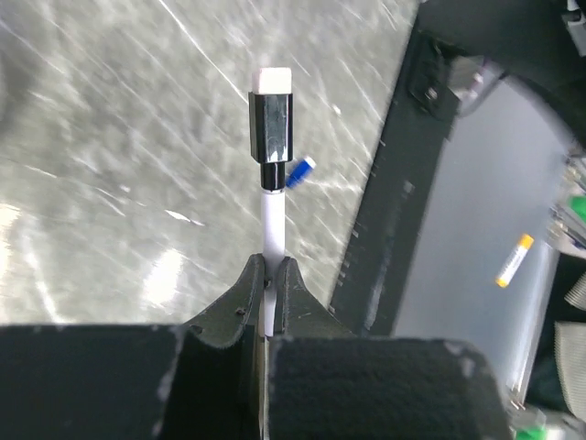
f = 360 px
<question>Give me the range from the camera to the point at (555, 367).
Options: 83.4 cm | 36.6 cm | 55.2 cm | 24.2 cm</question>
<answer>83.4 cm</answer>
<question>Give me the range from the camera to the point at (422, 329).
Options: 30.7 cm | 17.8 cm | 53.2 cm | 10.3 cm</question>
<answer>53.2 cm</answer>
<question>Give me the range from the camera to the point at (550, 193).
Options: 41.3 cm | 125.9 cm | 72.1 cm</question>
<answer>72.1 cm</answer>
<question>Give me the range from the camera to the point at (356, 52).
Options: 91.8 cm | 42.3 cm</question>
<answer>42.3 cm</answer>
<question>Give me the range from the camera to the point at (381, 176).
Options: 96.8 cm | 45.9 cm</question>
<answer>45.9 cm</answer>
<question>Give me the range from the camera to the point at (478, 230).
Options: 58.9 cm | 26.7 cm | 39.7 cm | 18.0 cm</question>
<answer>58.9 cm</answer>
